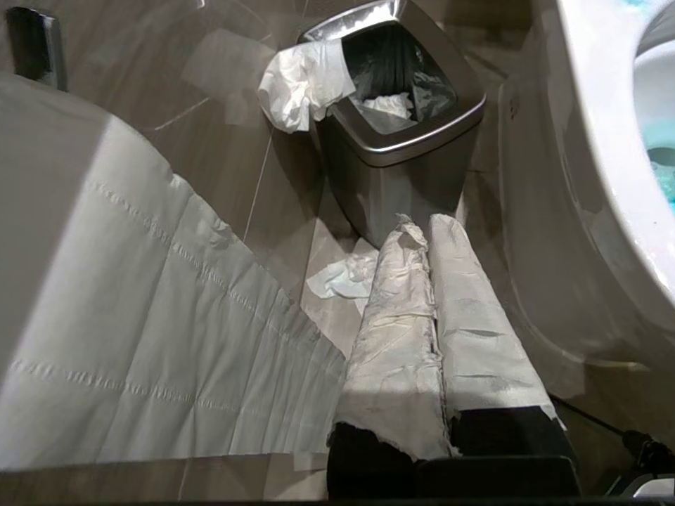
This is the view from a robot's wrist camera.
- Estimate the camera's range to the point at <240, 164>. Tell me briefly.
- Somewhere near 48.4 cm.
- Check whether the distance from the camera to the bowl at <604, 232> is below 50 cm.
- Yes.
- Tell me how far into the scene the point at <28, 167> sits, measured from the camera. Tell me briefly.
- Depth: 13.5 cm.
- Depth of the point at <213, 258> from the viewer? Tell me briefly.
- Its depth is about 21.0 cm.
- Which would the camera see as farther away: the point at <480, 151> or the point at <243, 208>? Tell me briefly.
- The point at <480, 151> lies farther out.
